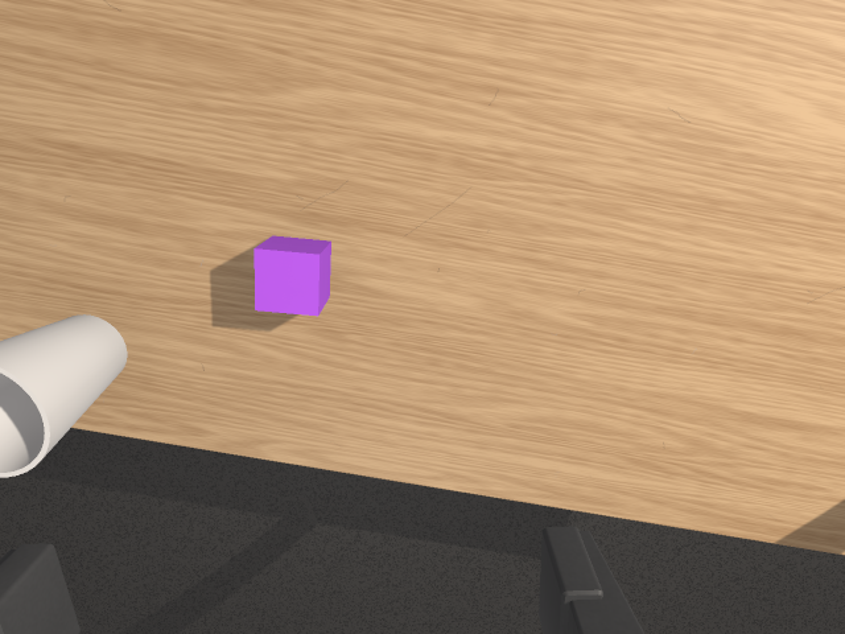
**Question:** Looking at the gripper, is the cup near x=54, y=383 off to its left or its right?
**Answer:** left

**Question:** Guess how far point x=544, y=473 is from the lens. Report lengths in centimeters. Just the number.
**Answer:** 42.3

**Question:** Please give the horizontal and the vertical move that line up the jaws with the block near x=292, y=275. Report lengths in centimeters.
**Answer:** left by 5.5 / up by 0.5

